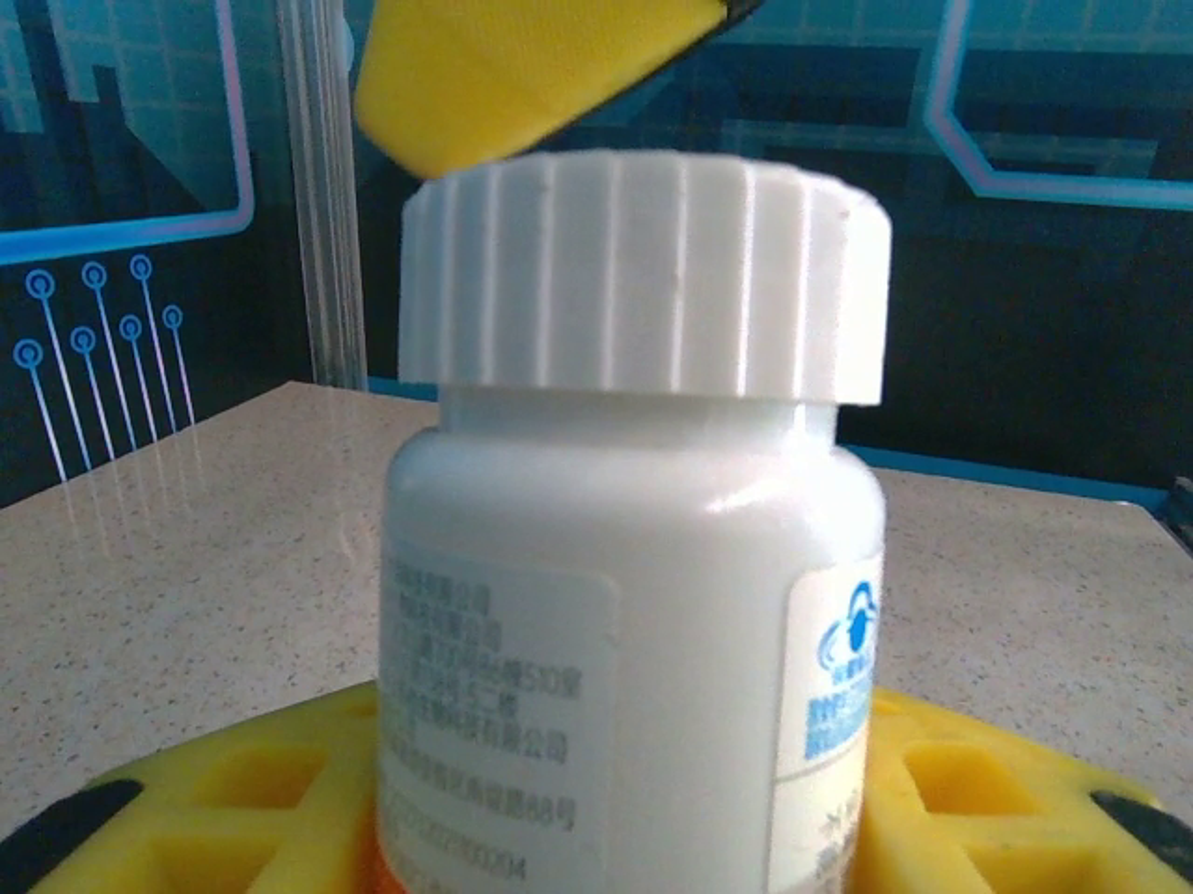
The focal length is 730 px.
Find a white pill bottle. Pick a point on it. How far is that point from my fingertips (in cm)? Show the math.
Where the fingertips would meet: pixel (606, 712), depth: about 9.3 cm
White pill bottle: pixel (634, 615), depth: about 5.1 cm
Forward = object depth - fingertip depth = 5.1 - 9.3 = -4.2 cm
Right of the fingertips: about 0.1 cm
Down from the fingertips: about -2.2 cm
Total distance = sqrt(forward^2 + right^2 + down^2) = sqrt((-4.2)^2 + 0.1^2 + (-2.2)^2) = 4.7 cm
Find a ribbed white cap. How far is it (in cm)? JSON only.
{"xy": [645, 280], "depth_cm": 5.1}
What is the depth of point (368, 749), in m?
0.070
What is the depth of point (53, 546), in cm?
39.8
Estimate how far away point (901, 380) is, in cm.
59.0
